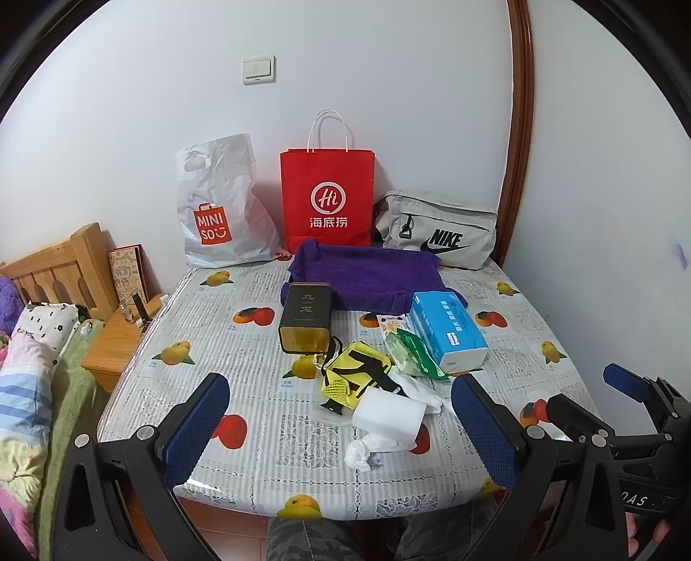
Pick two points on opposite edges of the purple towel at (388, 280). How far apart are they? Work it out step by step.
Actual size ~ 35.0 cm
Edges: (288, 270), (446, 287)
Size in pixels = sqrt((446 - 288)**2 + (287 - 270)**2) = 159 px
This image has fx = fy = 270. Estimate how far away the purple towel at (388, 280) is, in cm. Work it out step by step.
Distance from the camera = focal length * actual size / size in pixels = 270 * 35.0 / 159 = 59.4 cm
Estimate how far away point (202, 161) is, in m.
0.447
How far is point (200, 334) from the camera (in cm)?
45.0
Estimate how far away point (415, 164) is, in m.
0.694
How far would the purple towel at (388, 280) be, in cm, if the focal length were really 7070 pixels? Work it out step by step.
Distance from the camera = focal length * actual size / size in pixels = 7070 * 35.0 / 159 = 1556.3 cm
